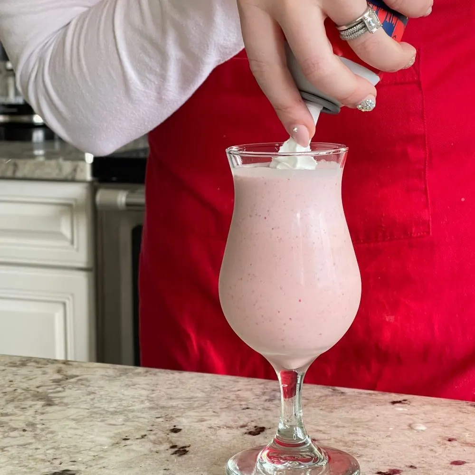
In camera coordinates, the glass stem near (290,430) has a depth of 66 cm.
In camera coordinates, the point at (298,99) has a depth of 66 cm.
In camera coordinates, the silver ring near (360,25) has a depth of 64 cm.
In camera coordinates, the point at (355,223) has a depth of 90 cm.
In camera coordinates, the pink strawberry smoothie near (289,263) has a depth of 66 cm.
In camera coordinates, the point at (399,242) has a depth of 89 cm.
